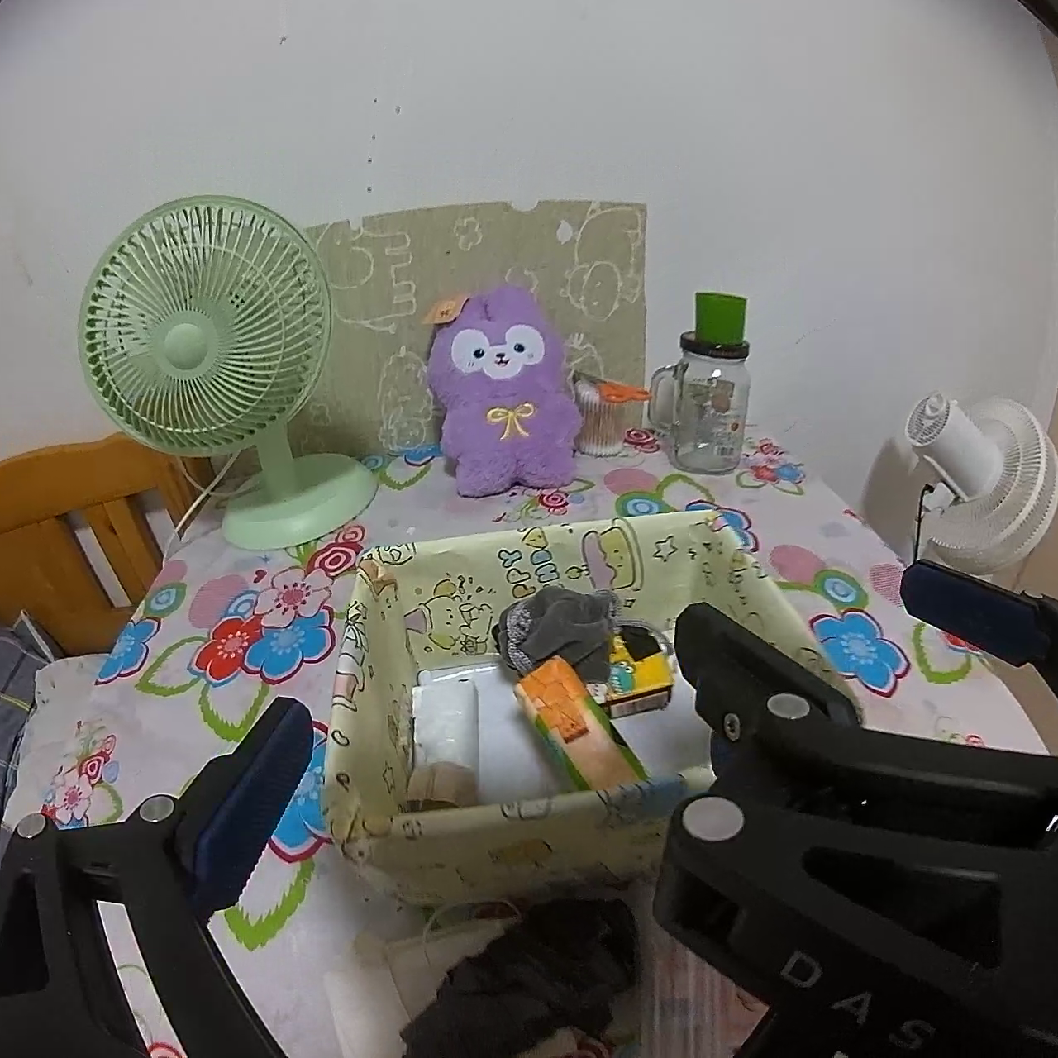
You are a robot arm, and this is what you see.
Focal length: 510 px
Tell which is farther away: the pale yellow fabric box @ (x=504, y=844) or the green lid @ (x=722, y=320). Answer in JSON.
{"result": "green lid"}
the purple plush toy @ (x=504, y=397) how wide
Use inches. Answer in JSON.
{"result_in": 5.3}
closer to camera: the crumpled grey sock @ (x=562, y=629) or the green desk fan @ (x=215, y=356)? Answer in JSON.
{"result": "crumpled grey sock"}
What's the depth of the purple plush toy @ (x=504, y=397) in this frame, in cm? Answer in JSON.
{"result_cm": 45.9}
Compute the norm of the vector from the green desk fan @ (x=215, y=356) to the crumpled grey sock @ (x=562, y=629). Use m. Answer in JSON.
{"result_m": 0.303}
